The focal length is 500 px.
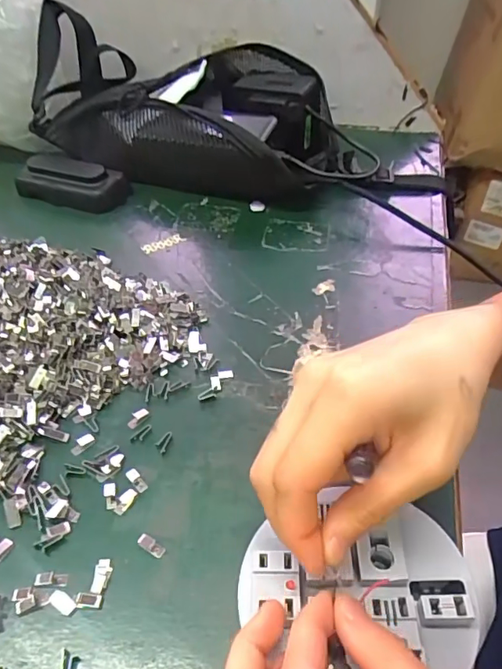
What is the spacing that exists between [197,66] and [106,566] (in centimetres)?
44.1

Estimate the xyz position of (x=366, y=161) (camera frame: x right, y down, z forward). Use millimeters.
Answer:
(111, -164, 492)

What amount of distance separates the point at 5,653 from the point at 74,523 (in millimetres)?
62

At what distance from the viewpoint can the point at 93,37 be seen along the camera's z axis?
21.96 inches

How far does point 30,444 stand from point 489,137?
1.313 metres

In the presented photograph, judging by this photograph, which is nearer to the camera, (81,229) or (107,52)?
(81,229)

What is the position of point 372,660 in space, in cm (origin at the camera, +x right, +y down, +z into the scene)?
(4.3, 11.5, 16.7)

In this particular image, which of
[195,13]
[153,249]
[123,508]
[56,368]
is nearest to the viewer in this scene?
[123,508]

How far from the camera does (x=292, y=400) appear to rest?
19.7cm

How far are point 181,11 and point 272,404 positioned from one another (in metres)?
0.456

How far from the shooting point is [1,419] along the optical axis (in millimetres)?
294

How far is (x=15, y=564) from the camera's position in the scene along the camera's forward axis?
0.792 ft

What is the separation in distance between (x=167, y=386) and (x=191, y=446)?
47 mm

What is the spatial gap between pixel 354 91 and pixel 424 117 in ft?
0.269

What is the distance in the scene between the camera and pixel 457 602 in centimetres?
20.1

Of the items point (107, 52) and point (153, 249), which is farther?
point (107, 52)

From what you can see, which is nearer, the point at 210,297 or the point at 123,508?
the point at 123,508

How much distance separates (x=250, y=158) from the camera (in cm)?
44.2

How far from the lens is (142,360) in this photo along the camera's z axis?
1.087 ft

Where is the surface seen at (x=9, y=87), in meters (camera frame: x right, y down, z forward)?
(-0.235, -0.239, 0.522)

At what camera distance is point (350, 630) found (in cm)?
17.6

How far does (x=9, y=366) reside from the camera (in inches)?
12.31

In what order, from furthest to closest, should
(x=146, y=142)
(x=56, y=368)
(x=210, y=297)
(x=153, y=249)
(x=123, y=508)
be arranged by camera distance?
(x=146, y=142) > (x=153, y=249) > (x=210, y=297) > (x=56, y=368) > (x=123, y=508)
